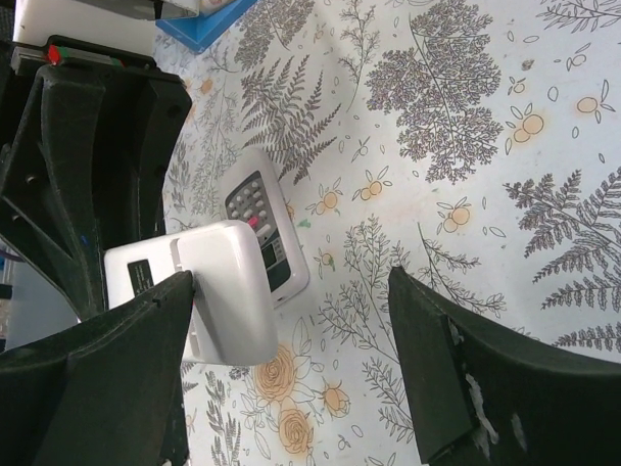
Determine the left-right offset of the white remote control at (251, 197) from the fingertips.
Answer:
Just about 3.4 centimetres to the left.
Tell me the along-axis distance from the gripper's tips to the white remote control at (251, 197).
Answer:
14.4 centimetres in the pointing direction.
